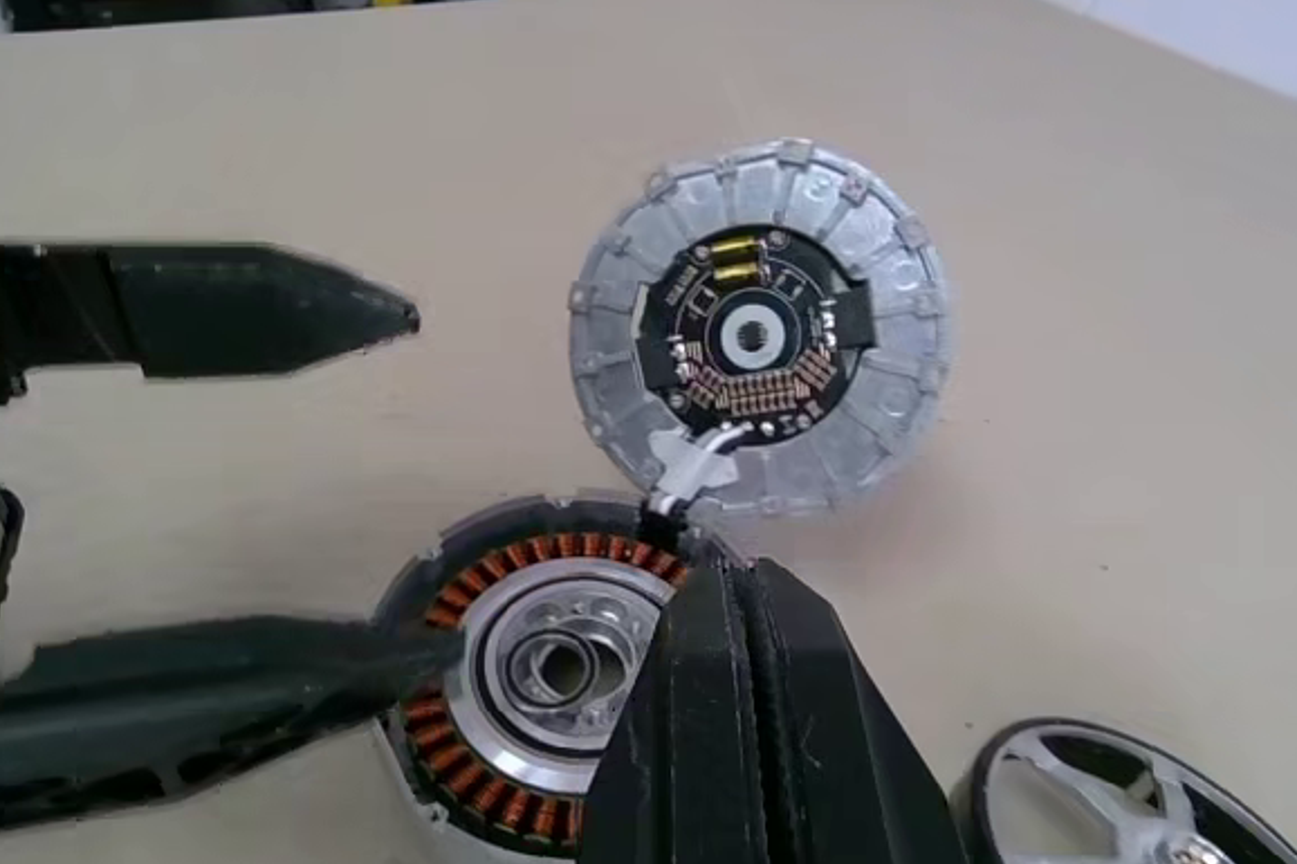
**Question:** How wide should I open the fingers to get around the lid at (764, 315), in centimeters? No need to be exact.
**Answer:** 9 centimeters

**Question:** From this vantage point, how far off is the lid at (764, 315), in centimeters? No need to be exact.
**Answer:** 21 centimeters

